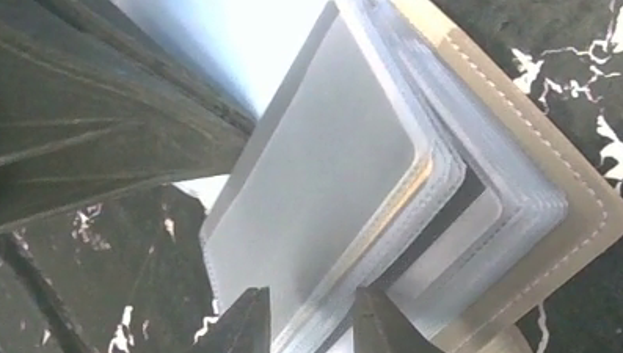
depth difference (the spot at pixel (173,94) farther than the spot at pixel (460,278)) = 3.4 cm
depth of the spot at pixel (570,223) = 14.3 cm
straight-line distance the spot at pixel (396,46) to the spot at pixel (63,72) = 7.8 cm
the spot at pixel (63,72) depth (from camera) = 16.2 cm
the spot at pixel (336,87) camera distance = 15.4 cm
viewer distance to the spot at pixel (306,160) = 16.3 cm
